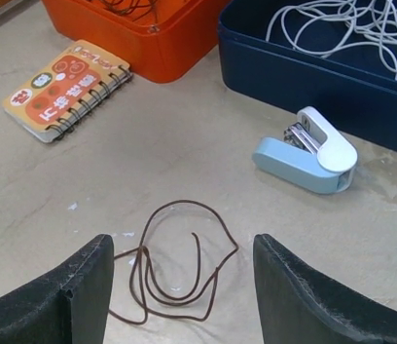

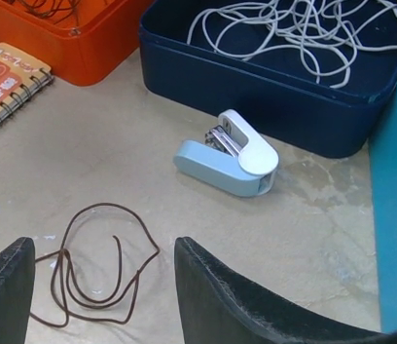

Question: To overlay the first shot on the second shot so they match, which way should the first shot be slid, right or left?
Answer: left

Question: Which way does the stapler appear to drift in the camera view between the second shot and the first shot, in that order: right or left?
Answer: right

